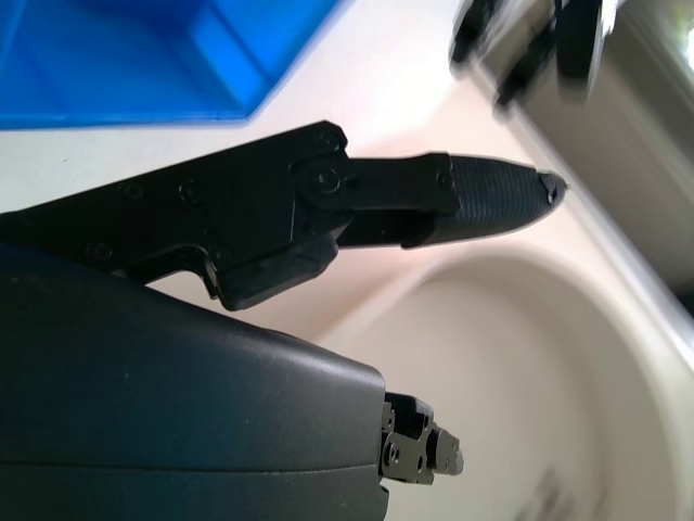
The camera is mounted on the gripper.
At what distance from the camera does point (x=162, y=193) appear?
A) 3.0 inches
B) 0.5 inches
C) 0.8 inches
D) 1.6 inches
A
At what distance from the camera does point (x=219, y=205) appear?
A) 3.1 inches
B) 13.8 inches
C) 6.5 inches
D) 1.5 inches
A
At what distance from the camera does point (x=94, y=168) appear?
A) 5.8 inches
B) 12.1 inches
B
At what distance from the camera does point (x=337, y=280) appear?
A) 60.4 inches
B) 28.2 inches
B
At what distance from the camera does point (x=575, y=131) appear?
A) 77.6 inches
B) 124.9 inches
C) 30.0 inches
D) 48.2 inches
D
